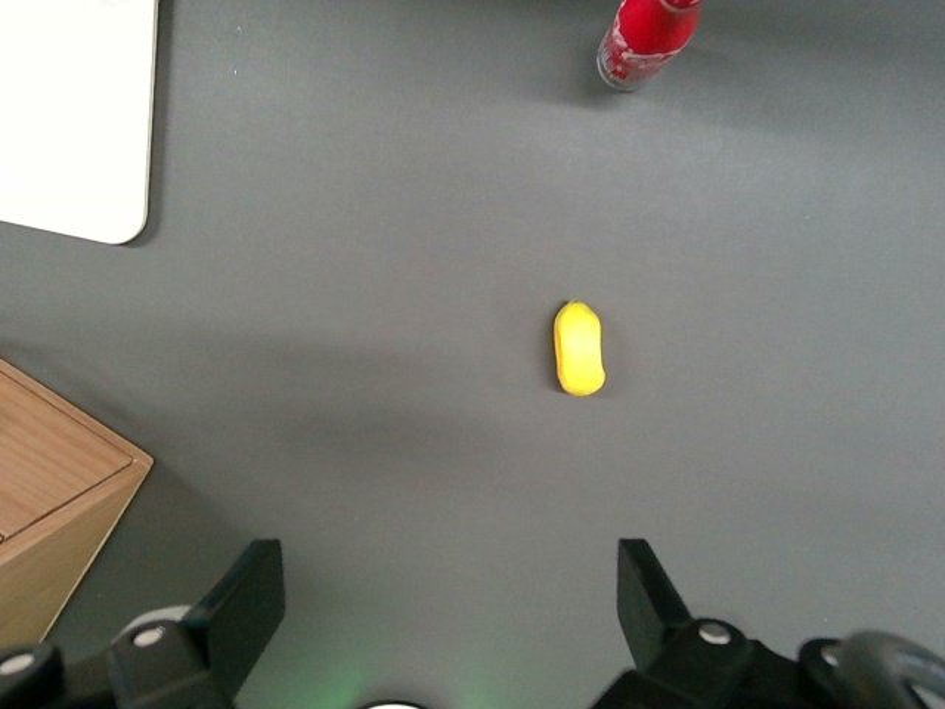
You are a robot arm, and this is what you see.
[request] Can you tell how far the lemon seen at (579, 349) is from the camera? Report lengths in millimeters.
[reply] 495 mm
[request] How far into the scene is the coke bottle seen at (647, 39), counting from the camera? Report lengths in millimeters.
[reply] 365 mm
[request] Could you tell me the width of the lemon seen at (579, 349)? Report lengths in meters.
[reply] 0.042 m
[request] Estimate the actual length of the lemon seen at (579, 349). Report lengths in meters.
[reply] 0.086 m
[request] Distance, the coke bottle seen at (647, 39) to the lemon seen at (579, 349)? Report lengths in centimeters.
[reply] 23.9 cm
